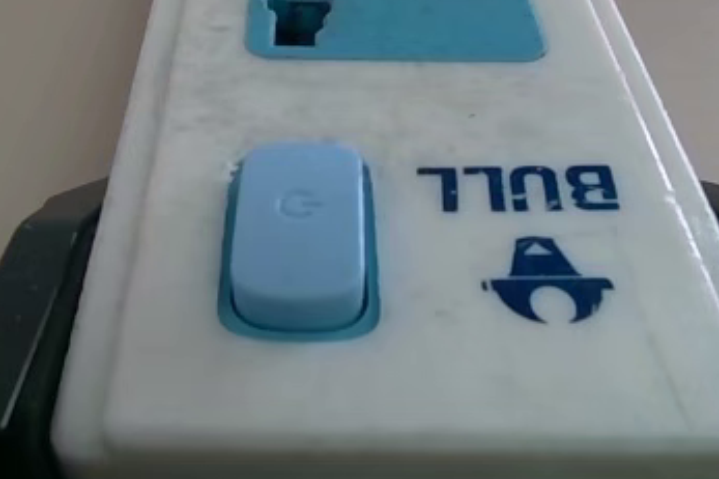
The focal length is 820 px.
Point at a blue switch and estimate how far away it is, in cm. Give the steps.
Location: (299, 235)
Edge pixels: (228, 238), (369, 238)
Size in pixels = 369 - 228 = 141 px
Physical size ≈ 1.1 cm
Depth = focal length · physical size / size in pixels = 820 · 1.1 / 141 = 6.4 cm
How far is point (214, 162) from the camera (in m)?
0.07
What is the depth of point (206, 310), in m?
0.06
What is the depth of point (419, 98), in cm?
8.1
